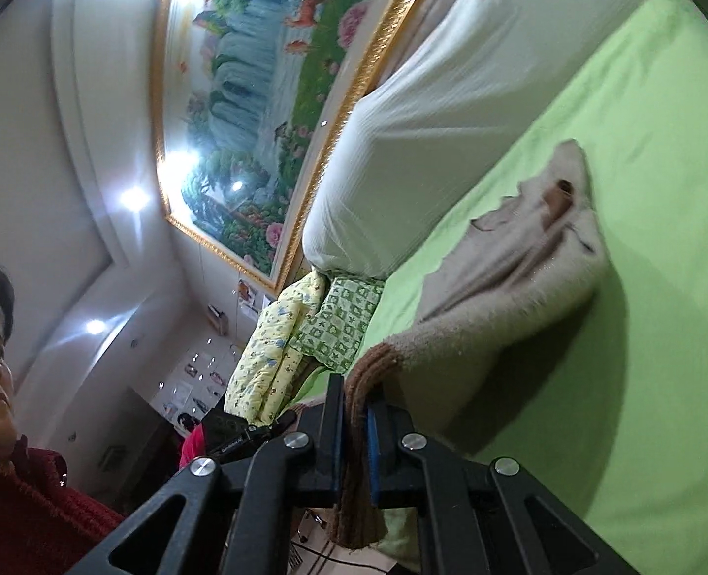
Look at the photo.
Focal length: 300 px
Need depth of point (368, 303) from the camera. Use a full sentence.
The camera sees point (368, 303) at a depth of 40.9in.

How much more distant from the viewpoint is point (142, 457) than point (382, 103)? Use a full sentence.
The depth gap between point (382, 103) and the farther point (142, 457) is 107.3in.

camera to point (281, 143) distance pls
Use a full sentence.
Point (281, 143) is at a depth of 41.4in.

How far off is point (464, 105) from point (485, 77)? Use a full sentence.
The actual distance between point (485, 77) and point (464, 105) is close to 3.2in.

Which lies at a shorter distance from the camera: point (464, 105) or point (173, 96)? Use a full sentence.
Depth-wise, of point (464, 105) and point (173, 96), the nearer is point (464, 105).

